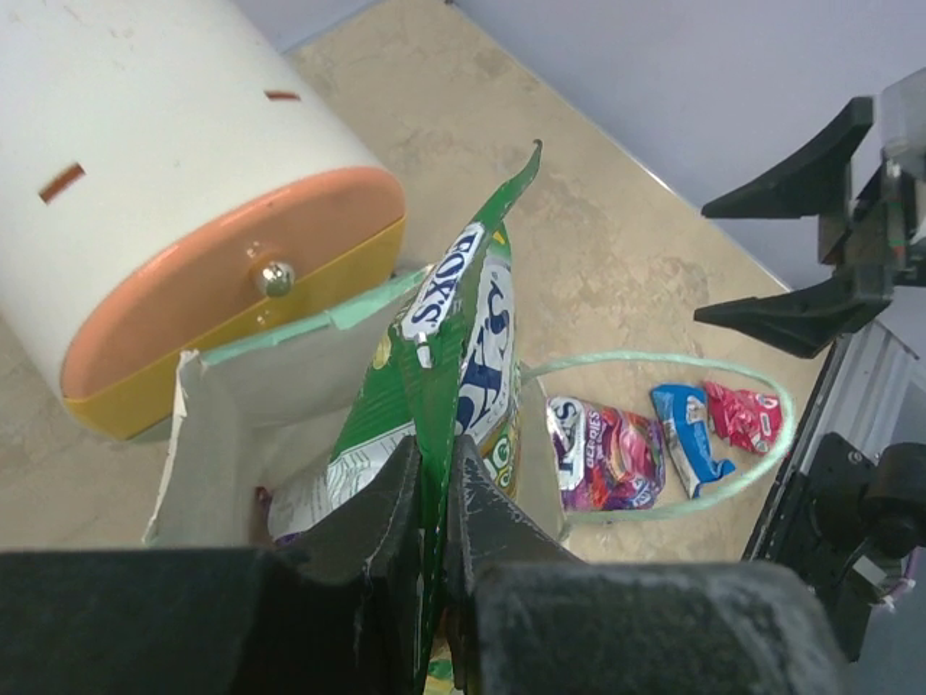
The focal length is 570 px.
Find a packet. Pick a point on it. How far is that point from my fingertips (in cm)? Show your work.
Where the fingertips would meet: pixel (439, 447), depth ≈ 14.8 cm
Packet: pixel (680, 404), depth ≈ 56.3 cm
Forward = object depth - fingertip depth = 56.3 - 14.8 = 41.5 cm
Right of the fingertips ≈ 21.9 cm
Down from the fingertips ≈ 2.8 cm
Straight-line distance = √(forward² + right² + down²) = √(41.5² + 21.9² + 2.8²) = 47.0 cm
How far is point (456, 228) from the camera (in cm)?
59.6
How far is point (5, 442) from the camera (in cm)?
40.8
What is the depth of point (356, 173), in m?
0.295
